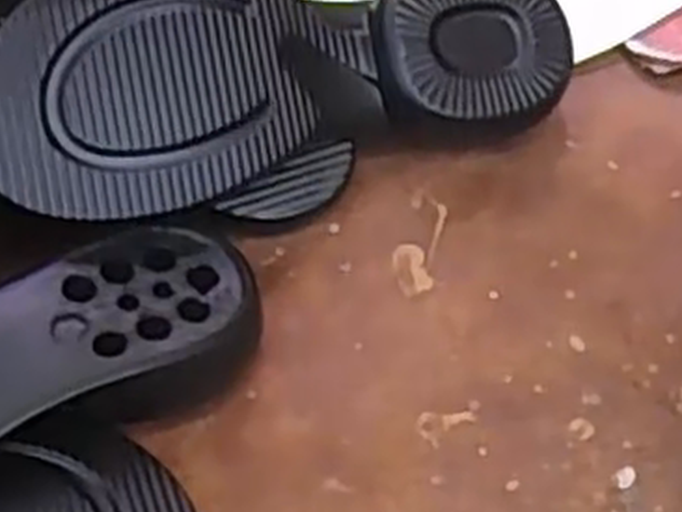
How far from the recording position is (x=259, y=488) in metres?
0.447

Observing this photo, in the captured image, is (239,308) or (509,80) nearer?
(239,308)

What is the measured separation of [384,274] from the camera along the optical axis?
0.500 meters

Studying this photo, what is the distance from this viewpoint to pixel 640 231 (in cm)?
50.3

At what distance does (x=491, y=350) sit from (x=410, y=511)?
0.075 meters

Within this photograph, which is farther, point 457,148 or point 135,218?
point 457,148

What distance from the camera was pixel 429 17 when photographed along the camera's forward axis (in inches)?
19.97

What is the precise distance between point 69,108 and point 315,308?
0.405ft

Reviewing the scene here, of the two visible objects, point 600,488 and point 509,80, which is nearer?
point 600,488

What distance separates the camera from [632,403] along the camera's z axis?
45.6 centimetres

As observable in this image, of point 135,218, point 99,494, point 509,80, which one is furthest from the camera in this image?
point 509,80

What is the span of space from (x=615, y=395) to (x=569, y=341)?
0.097 ft

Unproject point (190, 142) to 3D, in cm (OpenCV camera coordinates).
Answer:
(-5.7, -4.3, 46.8)

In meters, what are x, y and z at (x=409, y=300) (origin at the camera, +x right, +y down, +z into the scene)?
(0.028, 0.018, 0.492)

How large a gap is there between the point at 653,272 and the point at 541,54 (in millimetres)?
103

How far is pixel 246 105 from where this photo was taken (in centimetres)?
47.6

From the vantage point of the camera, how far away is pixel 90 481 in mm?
421

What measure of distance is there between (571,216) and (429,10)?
0.103 metres

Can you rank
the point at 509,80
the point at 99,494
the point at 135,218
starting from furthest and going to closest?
the point at 509,80 > the point at 135,218 > the point at 99,494

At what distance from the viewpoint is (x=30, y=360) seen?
0.427 m

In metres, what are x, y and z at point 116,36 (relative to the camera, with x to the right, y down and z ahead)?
(-0.083, -0.081, 0.461)

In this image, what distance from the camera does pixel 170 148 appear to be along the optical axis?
0.465 metres

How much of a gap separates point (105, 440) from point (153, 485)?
1.15 inches
